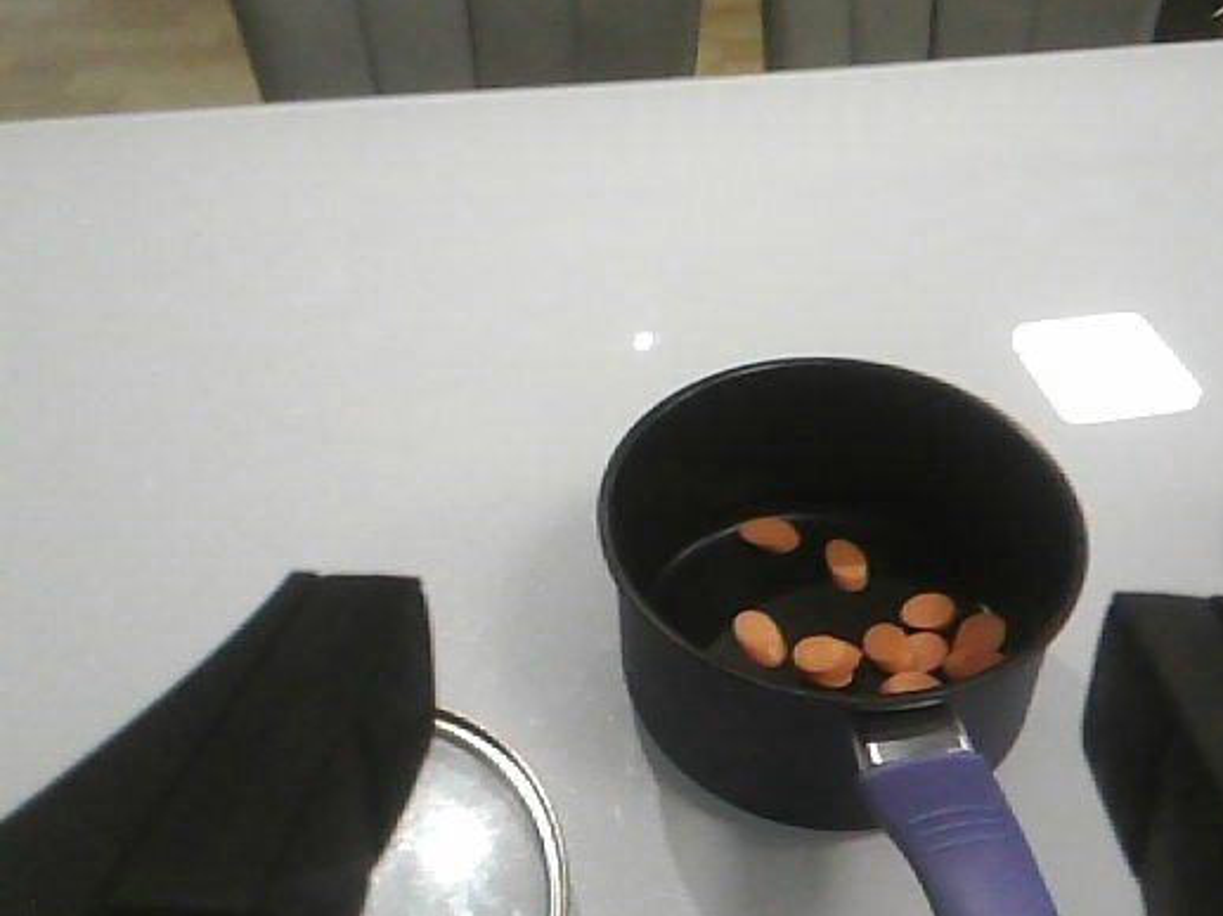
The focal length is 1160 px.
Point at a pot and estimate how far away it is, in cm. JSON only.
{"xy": [869, 455], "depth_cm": 48.3}
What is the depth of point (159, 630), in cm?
46.1
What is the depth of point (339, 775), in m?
0.080
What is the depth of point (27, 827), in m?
0.070
